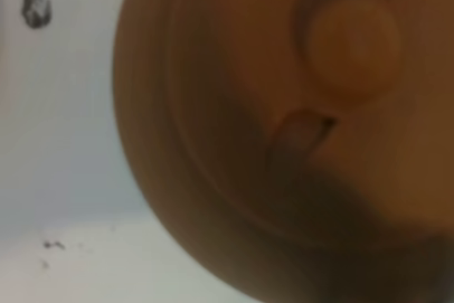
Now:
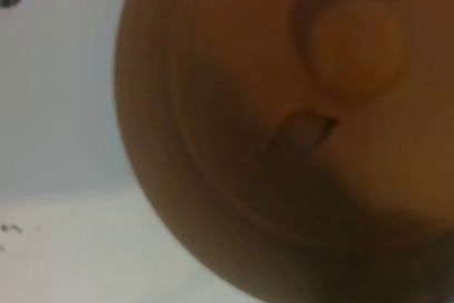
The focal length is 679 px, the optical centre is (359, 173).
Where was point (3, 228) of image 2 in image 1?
[46, 245]
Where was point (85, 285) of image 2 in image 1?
[129, 300]
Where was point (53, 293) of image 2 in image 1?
out of view
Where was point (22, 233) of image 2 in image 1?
[65, 249]
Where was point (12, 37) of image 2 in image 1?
[45, 57]
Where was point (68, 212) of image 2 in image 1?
[109, 228]
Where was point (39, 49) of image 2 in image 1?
[71, 68]
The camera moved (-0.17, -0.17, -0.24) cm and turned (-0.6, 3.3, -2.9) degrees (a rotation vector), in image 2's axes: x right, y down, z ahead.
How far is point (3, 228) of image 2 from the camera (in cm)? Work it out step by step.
Match in image 1: (46, 245)
Lens distortion: too large to triangulate
Depth: about 20.6 cm
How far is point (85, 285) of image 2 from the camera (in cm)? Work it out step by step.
Match in image 1: (129, 300)
Lens distortion: small
Corrected for the turn = (129, 300) rotated by (0.6, -3.3, 2.9) degrees = (79, 282)
Parallax in x = 79 - 85 = -6 px, too small to triangulate
Depth: about 24.3 cm
